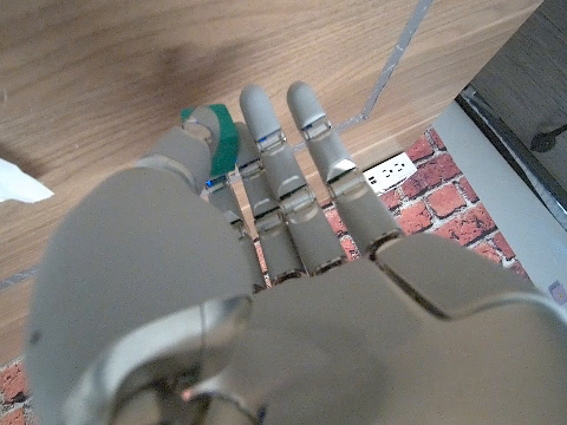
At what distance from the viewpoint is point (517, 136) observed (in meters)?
1.403

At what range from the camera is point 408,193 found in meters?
0.642

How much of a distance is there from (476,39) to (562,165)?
1441mm

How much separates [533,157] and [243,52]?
1749mm

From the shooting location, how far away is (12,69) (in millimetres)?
110

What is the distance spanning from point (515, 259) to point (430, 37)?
1.849 ft

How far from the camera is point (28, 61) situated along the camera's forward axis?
111 millimetres

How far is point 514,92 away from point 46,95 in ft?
5.582

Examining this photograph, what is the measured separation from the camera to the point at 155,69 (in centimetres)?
14.7

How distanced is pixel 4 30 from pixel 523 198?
75.42 inches

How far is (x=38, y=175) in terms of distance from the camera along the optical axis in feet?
0.522

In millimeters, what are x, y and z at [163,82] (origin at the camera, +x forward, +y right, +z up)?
(156, -74, 73)

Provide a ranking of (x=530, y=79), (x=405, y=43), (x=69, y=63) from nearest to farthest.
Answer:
1. (x=69, y=63)
2. (x=405, y=43)
3. (x=530, y=79)

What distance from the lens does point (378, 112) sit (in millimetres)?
356

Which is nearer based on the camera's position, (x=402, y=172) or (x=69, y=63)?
(x=69, y=63)

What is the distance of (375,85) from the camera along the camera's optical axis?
29.2 centimetres

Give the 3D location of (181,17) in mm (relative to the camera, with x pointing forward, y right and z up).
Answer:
(133, -53, 92)

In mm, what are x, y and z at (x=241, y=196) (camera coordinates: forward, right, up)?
(350, -58, 19)

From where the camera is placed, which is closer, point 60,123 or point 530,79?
point 60,123

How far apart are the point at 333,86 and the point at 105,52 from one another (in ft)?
0.622

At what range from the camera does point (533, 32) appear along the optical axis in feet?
3.729

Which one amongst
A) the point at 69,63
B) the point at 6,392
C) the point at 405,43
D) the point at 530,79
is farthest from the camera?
the point at 530,79

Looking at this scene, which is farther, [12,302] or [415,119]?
[415,119]
